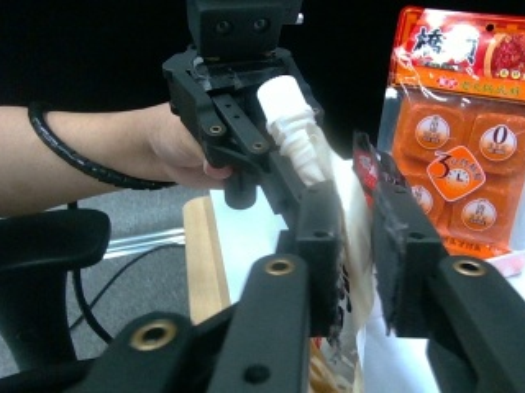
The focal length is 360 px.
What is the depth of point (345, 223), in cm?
9.9
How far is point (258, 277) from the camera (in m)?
0.07
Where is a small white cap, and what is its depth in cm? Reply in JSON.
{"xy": [281, 97], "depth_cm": 13.9}
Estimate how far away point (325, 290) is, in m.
0.08
